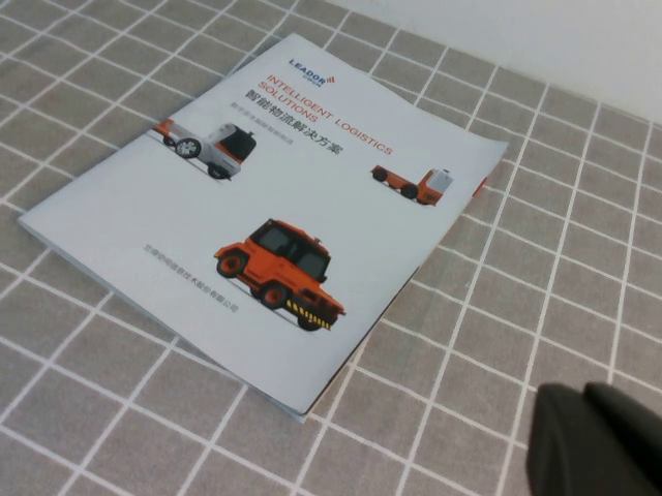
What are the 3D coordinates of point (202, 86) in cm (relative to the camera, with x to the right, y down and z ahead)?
(-9.9, -13.7, 49.2)

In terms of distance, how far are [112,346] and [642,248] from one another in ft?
1.214

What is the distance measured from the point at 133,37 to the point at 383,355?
1.108 feet

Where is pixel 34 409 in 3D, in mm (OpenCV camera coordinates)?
(-147, 74, 316)

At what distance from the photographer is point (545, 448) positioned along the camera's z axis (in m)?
0.106

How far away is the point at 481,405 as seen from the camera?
357 millimetres

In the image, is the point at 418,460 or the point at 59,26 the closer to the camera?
the point at 418,460

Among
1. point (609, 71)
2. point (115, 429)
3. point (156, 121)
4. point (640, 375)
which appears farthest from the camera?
point (609, 71)

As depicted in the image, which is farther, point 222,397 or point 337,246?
point 337,246

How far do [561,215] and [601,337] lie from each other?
0.347 ft

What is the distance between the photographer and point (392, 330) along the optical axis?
0.378 metres

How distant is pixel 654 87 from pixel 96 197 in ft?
1.505

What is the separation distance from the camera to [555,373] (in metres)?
0.379

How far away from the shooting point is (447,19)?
1.861ft

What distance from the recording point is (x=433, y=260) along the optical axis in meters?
0.419

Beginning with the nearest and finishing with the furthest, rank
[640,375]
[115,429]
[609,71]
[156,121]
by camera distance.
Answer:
1. [115,429]
2. [640,375]
3. [156,121]
4. [609,71]

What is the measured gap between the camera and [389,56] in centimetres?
55.8

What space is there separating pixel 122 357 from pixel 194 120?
0.196 metres

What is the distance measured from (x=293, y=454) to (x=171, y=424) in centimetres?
6.4

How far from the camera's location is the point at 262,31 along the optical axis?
1.803 feet

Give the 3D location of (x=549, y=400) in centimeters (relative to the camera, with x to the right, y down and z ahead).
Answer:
(3.8, 2.4, 10.8)

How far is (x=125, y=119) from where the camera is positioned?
454 millimetres

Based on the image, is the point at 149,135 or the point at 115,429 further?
the point at 149,135
